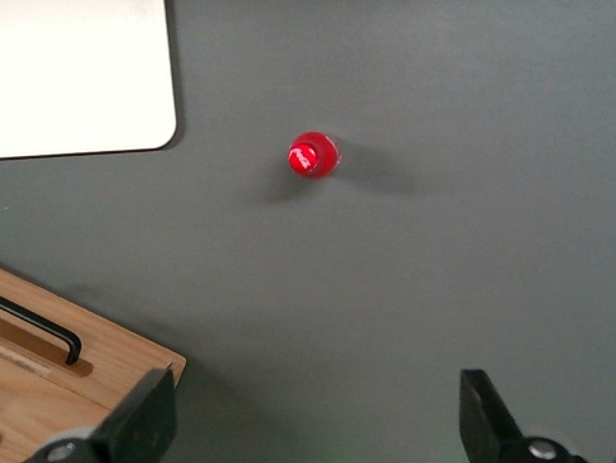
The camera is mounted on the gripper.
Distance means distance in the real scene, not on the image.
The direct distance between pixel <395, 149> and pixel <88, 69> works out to 0.416 m.
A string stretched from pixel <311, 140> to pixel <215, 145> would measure 0.199 m.
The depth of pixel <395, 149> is 0.620 m.
